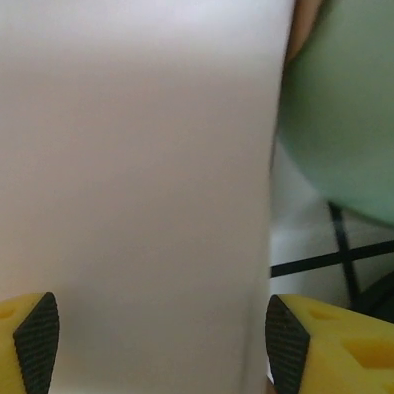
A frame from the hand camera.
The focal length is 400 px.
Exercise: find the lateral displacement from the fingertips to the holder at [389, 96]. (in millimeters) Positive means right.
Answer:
+40
